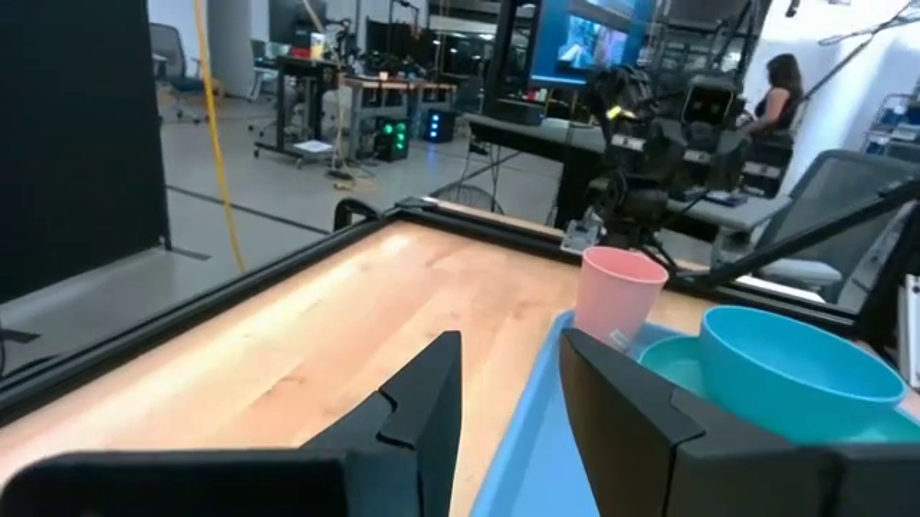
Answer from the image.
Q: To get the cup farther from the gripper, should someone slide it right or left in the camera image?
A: right
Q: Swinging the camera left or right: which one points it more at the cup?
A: right
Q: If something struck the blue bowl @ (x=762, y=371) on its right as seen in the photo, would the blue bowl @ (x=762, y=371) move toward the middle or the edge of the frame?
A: the middle
